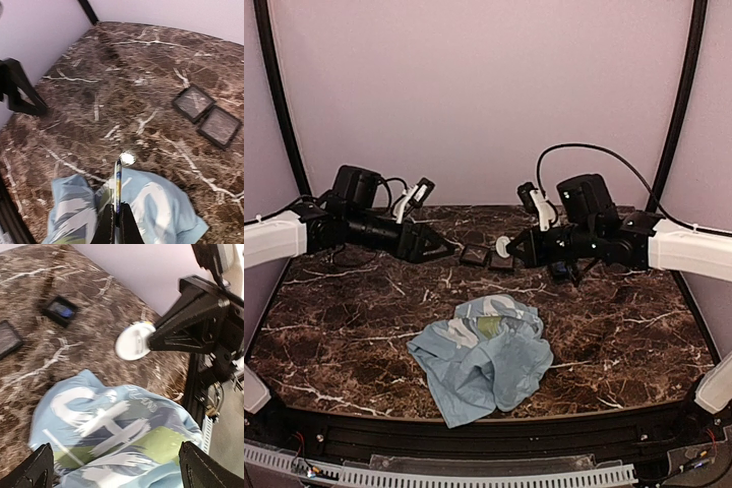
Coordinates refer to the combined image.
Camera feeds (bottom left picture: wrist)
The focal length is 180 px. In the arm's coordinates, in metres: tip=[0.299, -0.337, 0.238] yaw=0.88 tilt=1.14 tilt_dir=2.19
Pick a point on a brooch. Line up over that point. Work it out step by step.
Brooch: pixel (134, 342)
Where the gripper would land: (46, 467)
Offset right in the image ≈ 0.026 m
Offset up in the image ≈ 0.097 m
Image right, in the arm's axes = (cos(yaw), sin(yaw)) = (cos(0.88), sin(0.88)) = (0.637, 0.771)
Image up, in the arm's axes = (-sin(yaw), cos(yaw)) = (-0.771, 0.637)
Move = offset right × image right + offset up × image up = 0.026 × (0.637, 0.771) + 0.097 × (-0.771, 0.637) = (-0.058, 0.082) m
Target = tip + move = (0.299, -0.337) + (-0.058, 0.082) = (0.241, -0.255) m
Length of the move = √((-0.058)² + 0.082²) = 0.100 m
Lined up before the move (within 0.02 m)? 0.100 ≥ 0.02, so no
